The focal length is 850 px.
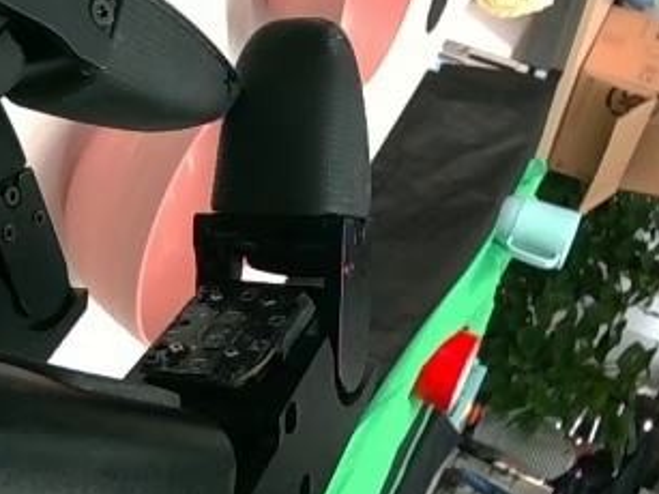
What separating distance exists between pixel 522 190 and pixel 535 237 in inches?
4.23

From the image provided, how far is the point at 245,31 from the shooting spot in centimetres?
44.9

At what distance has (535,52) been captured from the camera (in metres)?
1.761

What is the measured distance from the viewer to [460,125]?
109.6 centimetres

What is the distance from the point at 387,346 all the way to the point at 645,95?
1.330m

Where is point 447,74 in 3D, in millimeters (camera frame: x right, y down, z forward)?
(151, -224, 1113)

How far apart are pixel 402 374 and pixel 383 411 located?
49mm

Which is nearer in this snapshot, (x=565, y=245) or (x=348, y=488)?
(x=348, y=488)

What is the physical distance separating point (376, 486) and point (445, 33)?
49.6 cm

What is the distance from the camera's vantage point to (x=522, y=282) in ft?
13.685

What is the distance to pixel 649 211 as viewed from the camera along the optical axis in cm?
387.4

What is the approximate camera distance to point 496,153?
43.15 inches

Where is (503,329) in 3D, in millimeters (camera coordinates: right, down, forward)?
(858, 411, 4325)

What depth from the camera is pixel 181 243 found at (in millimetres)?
399

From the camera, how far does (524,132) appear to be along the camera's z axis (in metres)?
1.112

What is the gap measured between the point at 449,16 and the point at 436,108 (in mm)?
277

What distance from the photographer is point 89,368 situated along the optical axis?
1.391 feet

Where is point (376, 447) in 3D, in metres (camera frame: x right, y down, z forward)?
(0.050, 0.219, 0.937)

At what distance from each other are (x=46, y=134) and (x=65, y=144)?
0.015m
